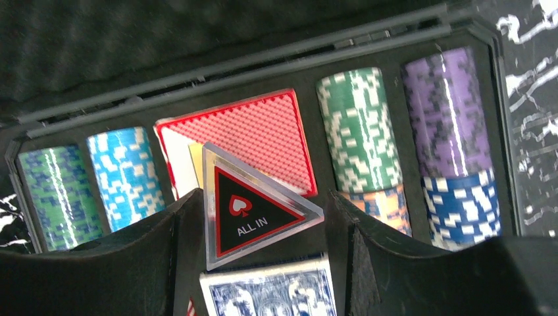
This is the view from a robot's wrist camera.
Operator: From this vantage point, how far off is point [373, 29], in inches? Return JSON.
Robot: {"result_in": 6.4}
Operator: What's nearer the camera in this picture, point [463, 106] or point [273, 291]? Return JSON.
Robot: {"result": "point [463, 106]"}
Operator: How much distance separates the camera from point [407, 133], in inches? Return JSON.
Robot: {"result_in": 6.7}
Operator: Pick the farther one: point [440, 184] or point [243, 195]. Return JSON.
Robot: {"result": "point [440, 184]"}
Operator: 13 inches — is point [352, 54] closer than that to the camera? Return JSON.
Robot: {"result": true}
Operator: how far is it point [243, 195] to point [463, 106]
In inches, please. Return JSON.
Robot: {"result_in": 4.9}
